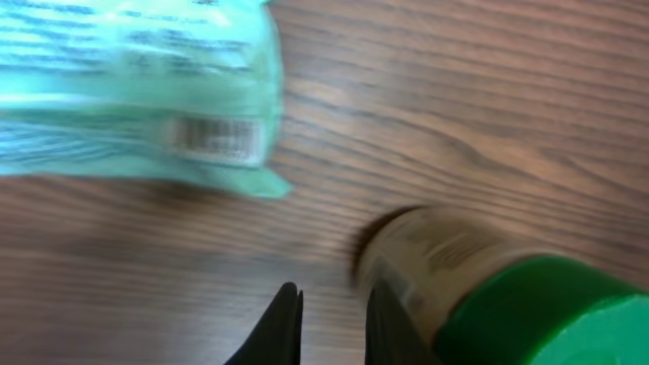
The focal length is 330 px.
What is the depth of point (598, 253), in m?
0.182
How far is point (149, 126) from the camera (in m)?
0.117
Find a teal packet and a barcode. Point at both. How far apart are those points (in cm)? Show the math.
Teal packet: pixel (140, 85), depth ≈ 11.4 cm
Barcode: pixel (215, 140), depth ≈ 12.3 cm
Offset across the image ≈ 2.9 cm
Depth offset = 12.3 - 11.4 = 0.9 cm
Total distance = √(offset across the image² + depth offset²) = √(2.9² + 0.9²) = 3.0 cm
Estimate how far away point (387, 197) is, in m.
0.145
